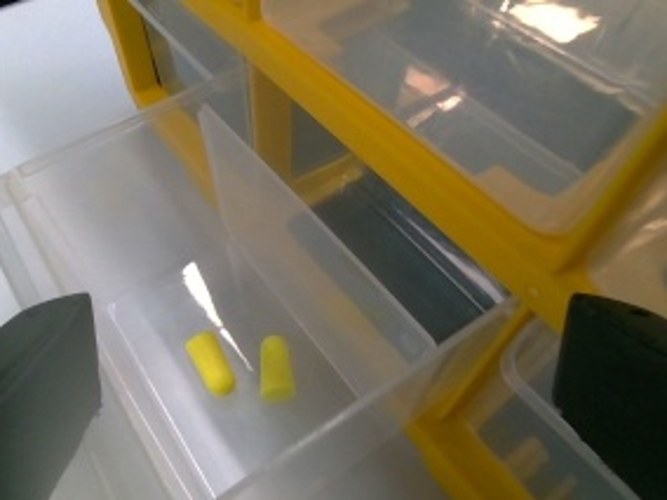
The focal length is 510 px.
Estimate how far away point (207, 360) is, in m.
0.19
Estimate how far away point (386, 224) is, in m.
0.25
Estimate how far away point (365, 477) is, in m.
0.20
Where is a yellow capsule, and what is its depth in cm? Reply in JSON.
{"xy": [203, 348], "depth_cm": 19.3}
